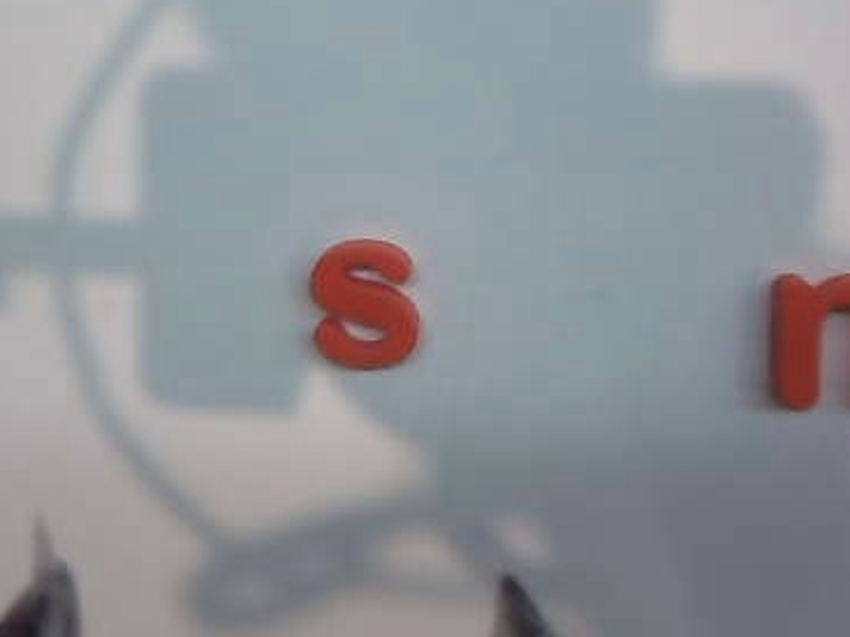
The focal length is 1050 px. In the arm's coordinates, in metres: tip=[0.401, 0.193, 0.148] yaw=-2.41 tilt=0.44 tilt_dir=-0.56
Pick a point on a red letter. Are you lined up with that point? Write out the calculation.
Red letter: pixel (346, 295)
Spot straight below the gripper: (406, 324)
Gap right in the picture ≈ -0.011 m
Gap up in the picture ≈ 0.006 m
Picture right, in the arm's axes = (cos(yaw), sin(yaw)) = (cos(-2.41), sin(-2.41)) = (-0.744, -0.668)
Picture up, in the arm's axes = (-sin(yaw), cos(yaw)) = (0.668, -0.744)
Move = gap right × picture right + gap up × picture up = -0.011 × (-0.744, -0.668) + 0.006 × (0.668, -0.744) = (0.012, 0.003) m
Target = tip + move = (0.401, 0.193) + (0.012, 0.003) = (0.413, 0.196) m
Length of the move = √(0.012² + 0.003²) = 0.012 m
Lined up (within 0.02 m)? 0.012 < 0.02, so yes
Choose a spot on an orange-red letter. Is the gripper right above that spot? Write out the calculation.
Orange-red letter: pixel (804, 306)
Spot straight below the gripper: (406, 324)
Gap right in the picture ≈ 0.070 m
Gap up in the picture ≈ 0.007 m
Picture right, in the arm's axes = (cos(yaw), sin(yaw)) = (cos(-2.41), sin(-2.41)) = (-0.744, -0.668)
Picture up, in the arm's axes = (-sin(yaw), cos(yaw)) = (0.668, -0.744)
Move = gap right × picture right + gap up × picture up = 0.070 × (-0.744, -0.668) + 0.007 × (0.668, -0.744) = (-0.047, -0.052) m
Target = tip + move = (0.401, 0.193) + (-0.047, -0.052) = (0.354, 0.141) m
Length of the move = √((-0.047)² + (-0.052)²) = 0.070 m
Lined up (within 0.02 m)? 0.070 ≥ 0.02, so no
